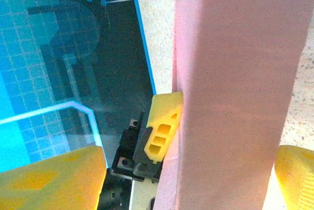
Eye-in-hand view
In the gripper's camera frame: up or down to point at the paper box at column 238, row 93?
up
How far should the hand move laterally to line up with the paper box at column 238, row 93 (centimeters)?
1.7 right
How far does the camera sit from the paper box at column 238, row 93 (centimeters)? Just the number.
8.1
